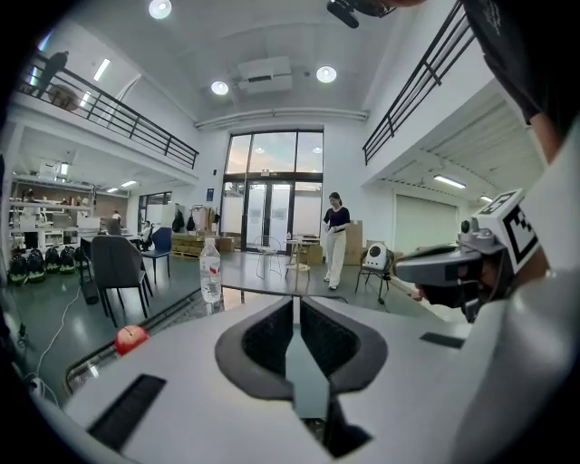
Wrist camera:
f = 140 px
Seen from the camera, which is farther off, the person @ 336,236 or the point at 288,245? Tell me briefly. The point at 288,245 is the more distant one.
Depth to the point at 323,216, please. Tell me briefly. The point at 323,216 sits about 397cm away.
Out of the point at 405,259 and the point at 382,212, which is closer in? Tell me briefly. The point at 405,259, I think.
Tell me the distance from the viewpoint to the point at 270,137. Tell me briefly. Roughly 439cm from the viewpoint.
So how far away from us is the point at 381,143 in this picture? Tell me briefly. 267cm.
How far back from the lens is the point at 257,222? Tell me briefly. It's roughly 442cm from the lens.
